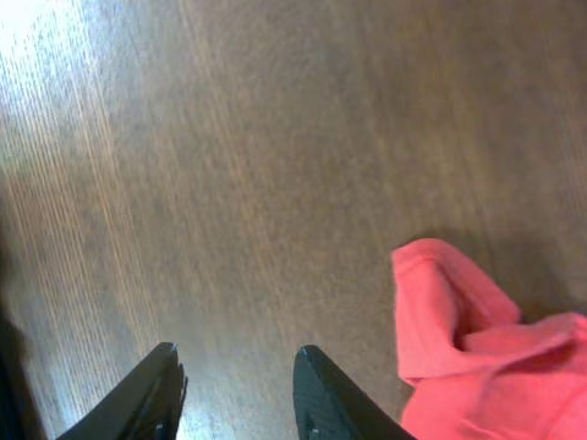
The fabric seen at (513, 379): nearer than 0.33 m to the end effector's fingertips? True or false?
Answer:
true
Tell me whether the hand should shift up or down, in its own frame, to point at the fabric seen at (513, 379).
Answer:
down
